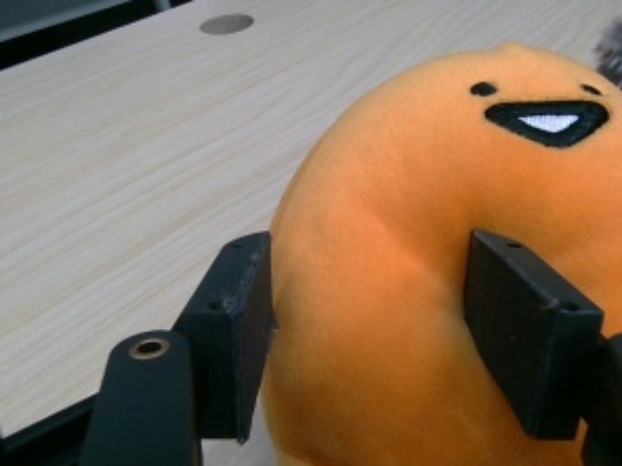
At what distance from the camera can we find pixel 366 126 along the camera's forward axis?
0.112 metres

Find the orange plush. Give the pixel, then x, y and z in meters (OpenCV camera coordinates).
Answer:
[431,301], at (0.027, 0.015, 0.099)

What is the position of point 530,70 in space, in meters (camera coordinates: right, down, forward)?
(0.056, -0.041, 0.114)

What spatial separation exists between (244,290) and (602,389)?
0.194 feet

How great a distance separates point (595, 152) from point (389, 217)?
0.046 metres

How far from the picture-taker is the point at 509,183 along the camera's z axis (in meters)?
0.097

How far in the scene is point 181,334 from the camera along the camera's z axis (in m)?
0.072

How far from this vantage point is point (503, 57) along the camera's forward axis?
12.2 centimetres

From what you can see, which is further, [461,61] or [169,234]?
[169,234]

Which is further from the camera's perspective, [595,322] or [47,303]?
[47,303]

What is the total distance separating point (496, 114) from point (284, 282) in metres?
0.063

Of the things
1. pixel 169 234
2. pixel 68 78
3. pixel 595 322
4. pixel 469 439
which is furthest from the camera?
pixel 68 78

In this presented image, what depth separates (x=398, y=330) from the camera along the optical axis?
0.312ft

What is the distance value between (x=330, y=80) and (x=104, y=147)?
159 mm

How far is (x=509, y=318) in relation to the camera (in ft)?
0.267

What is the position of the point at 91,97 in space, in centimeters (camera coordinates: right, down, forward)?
(-16.2, -10.0, 34.4)

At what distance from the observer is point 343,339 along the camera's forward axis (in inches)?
3.77

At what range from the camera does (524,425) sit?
7.6 centimetres
